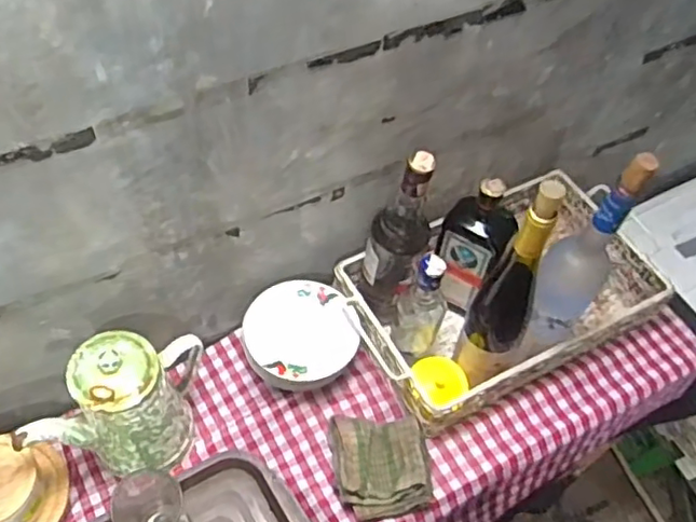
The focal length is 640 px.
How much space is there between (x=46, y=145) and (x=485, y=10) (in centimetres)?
47.5

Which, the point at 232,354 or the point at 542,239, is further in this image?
the point at 232,354

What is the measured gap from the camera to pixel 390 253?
0.81 m

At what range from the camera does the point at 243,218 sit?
76.6cm

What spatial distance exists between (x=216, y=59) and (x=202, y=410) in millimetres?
483

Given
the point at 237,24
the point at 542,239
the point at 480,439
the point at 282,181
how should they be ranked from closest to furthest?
the point at 237,24
the point at 542,239
the point at 282,181
the point at 480,439

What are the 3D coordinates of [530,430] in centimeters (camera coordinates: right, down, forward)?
(24.5, 23.2, 86.6)

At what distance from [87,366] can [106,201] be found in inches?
7.10

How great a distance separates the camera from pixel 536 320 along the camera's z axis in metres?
0.81

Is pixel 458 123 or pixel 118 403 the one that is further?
pixel 458 123

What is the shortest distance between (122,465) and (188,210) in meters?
0.33

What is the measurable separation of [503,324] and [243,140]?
1.242ft

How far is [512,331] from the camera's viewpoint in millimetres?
795

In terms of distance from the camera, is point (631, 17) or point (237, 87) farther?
point (631, 17)

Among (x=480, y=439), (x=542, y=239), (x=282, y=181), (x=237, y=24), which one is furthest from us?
(x=480, y=439)

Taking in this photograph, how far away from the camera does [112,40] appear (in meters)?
0.52

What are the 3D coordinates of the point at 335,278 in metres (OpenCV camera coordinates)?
(-0.020, 0.028, 0.909)

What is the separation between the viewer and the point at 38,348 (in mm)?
749

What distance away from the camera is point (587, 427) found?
34.86 inches

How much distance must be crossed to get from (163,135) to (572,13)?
0.51 meters

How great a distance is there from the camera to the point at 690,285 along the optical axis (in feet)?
4.22

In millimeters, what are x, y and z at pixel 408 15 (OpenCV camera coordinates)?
(59, -245, 673)

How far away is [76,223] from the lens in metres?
0.64
